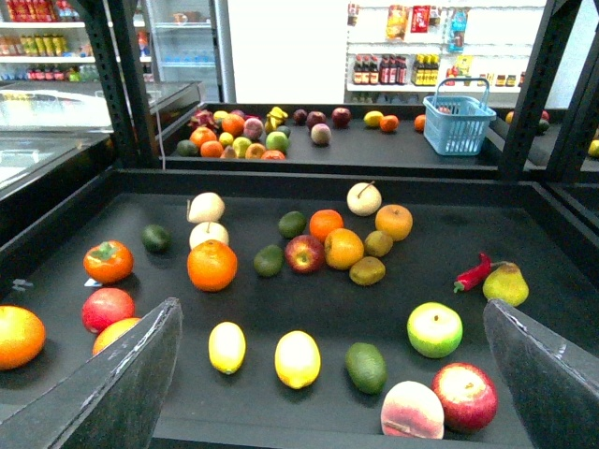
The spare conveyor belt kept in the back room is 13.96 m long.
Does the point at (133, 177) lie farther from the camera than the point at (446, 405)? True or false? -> true
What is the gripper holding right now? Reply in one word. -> Nothing
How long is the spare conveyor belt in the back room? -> 13.96 m
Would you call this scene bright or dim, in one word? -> Bright
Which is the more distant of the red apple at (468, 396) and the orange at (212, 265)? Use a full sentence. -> Out of the red apple at (468, 396) and the orange at (212, 265), the one further from the camera is the orange.
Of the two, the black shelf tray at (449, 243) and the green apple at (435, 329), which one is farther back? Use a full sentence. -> From the camera's viewpoint, the farther of the black shelf tray at (449, 243) and the green apple at (435, 329) is the black shelf tray.
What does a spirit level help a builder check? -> Whether a surface is level
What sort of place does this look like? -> A grocery store or market
